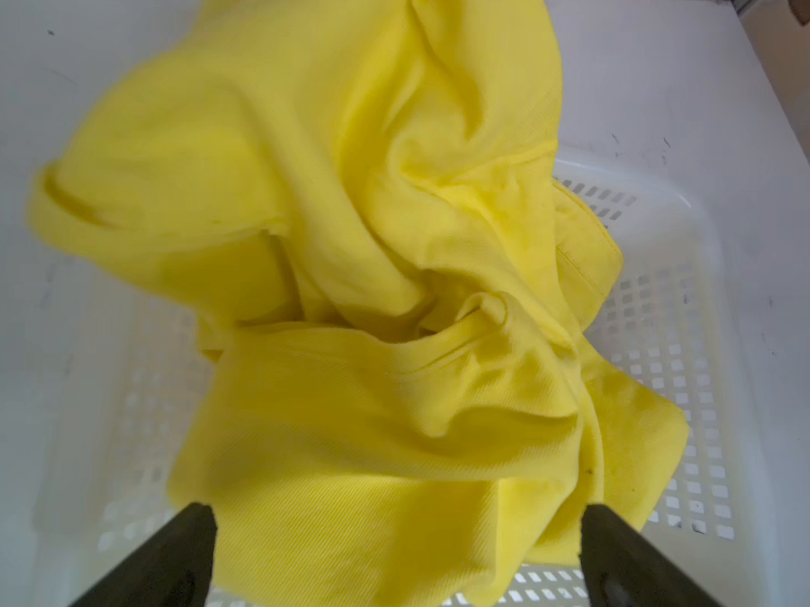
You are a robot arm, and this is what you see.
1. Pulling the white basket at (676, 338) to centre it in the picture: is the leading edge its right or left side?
left
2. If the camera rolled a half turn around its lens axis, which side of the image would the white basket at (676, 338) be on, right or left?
left
